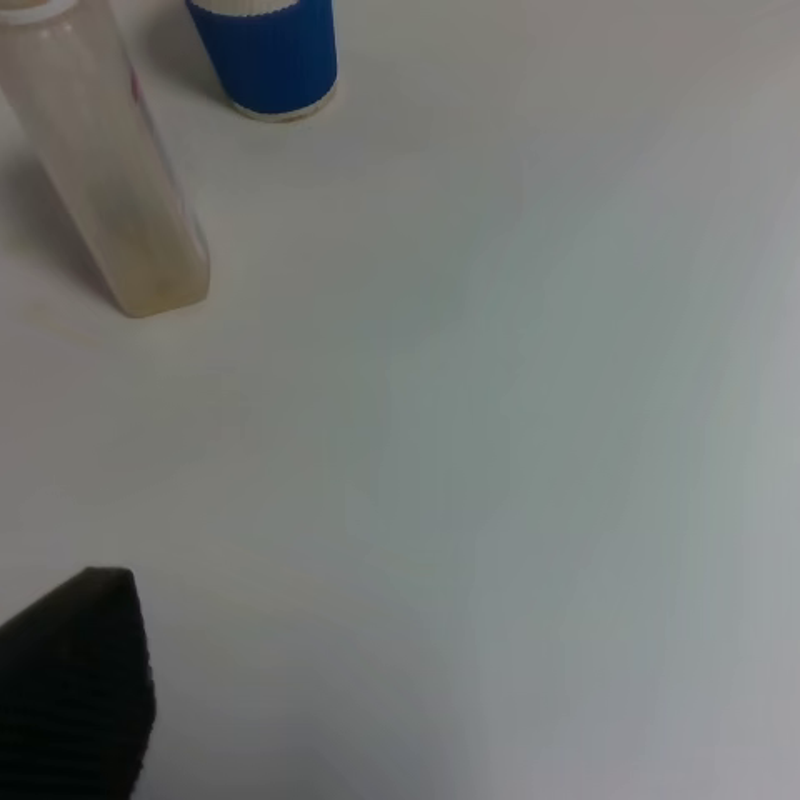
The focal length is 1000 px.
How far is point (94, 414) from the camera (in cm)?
40.1
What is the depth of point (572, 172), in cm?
48.8
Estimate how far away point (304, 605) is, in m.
0.35
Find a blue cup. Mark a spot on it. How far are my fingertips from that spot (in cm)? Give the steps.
Where the fingertips would meet: pixel (562, 663), depth ≈ 12.0 cm
Blue cup: pixel (269, 54), depth ≈ 46.0 cm
Forward = object depth - fingertip depth = 46.0 - 12.0 = 34.0 cm
Right of the fingertips ≈ -12.0 cm
Down from the fingertips ≈ -19.0 cm
Total distance = √(forward² + right² + down²) = √(34.0² + (-12.0)² + (-19.0)²) = 40.8 cm
